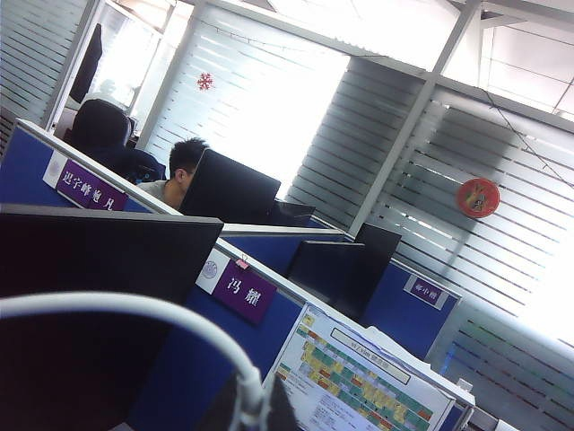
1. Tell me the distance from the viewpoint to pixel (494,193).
From where the picture was taken, pixel (494,193) is about 173 cm away.
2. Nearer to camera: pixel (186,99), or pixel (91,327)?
Checking pixel (186,99) against pixel (91,327), the one with less depth is pixel (91,327).
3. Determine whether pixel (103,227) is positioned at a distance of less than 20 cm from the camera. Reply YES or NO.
NO
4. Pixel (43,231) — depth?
Relative to the camera, pixel (43,231) sits at a depth of 34 cm.
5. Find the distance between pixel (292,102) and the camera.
Pixel (292,102) lies at roughly 210 cm from the camera.
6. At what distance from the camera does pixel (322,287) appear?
Along the camera's viewing axis, pixel (322,287) is 135 cm out.
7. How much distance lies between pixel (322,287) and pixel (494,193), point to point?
The vector from pixel (322,287) to pixel (494,193) has a length of 91 cm.
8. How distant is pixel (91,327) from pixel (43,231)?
Taking depth into account, pixel (43,231) and pixel (91,327) are 16 cm apart.
